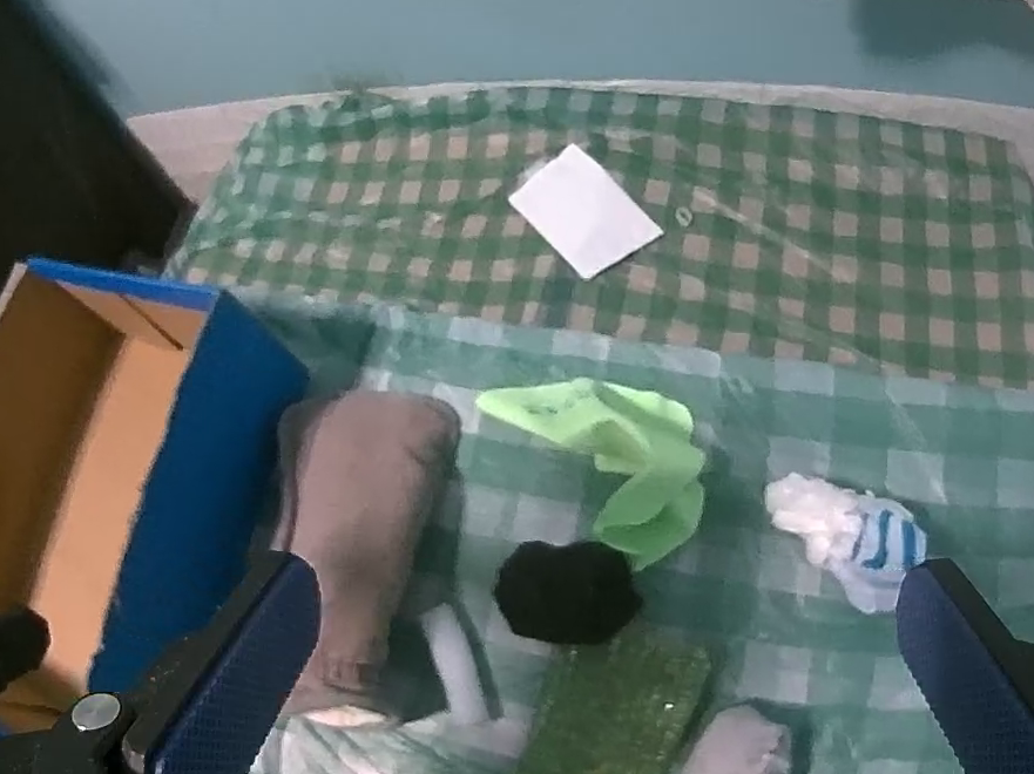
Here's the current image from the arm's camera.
Determine whether the black sock ball at (570, 590) is narrower than 16 cm. Answer yes or no. Answer: yes
dist the folded brown cloth at (371, 508) to the grey sock ball at (747, 772)? No need to be exact. Use a full sentence. Answer: The distance of the folded brown cloth from the grey sock ball at (747, 772) is about 23 cm.
Not the pixel distance, the real one: how far is the open blue cardboard box at (48, 473) from the lime green sock at (623, 461)? No need to be exact. Use a full sentence. Answer: The distance from the open blue cardboard box to the lime green sock is 45 cm.
